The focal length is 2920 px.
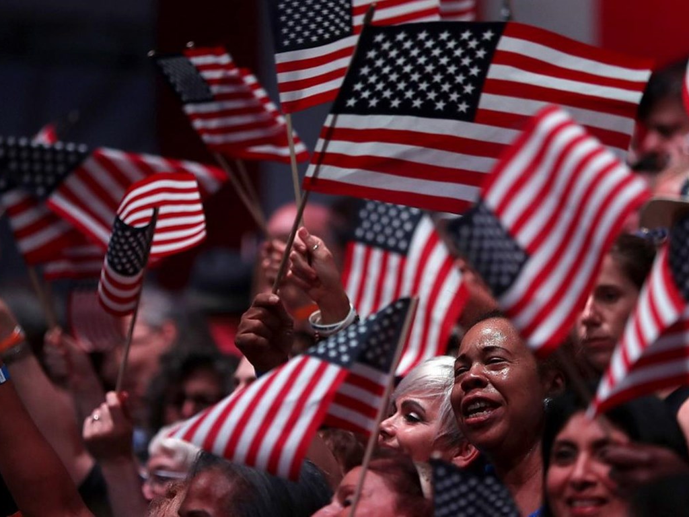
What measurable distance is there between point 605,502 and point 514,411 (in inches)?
94.8

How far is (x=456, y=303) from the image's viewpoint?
34.3ft

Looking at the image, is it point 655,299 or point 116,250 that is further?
point 116,250

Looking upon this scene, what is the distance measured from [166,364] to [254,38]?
1051 cm

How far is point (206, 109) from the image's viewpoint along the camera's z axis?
1161 cm

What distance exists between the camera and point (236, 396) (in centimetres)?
680

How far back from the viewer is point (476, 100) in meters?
8.57

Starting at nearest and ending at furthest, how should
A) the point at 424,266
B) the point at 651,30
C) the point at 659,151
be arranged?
the point at 424,266 < the point at 659,151 < the point at 651,30

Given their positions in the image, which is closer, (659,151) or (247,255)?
(659,151)

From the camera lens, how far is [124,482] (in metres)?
9.28

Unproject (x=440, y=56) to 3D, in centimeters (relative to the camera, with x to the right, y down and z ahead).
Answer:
(28, -58, 842)

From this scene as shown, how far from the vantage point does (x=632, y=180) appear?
5.62 metres

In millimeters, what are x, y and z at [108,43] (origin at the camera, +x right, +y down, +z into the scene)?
(-1993, -1817, 24670)

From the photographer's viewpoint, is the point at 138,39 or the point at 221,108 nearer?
the point at 221,108

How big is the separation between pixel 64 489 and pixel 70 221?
4108 mm

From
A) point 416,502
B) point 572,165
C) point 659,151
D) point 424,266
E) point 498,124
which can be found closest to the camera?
point 572,165

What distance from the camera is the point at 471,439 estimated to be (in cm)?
815

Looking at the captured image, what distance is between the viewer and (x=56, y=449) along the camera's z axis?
10.6m

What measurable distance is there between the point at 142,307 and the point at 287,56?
6.80 m

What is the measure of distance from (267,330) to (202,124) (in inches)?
132

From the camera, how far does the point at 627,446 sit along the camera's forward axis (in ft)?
18.9

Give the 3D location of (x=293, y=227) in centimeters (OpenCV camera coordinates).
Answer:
(-14, -8, 782)

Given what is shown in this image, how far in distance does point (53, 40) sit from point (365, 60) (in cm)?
1634
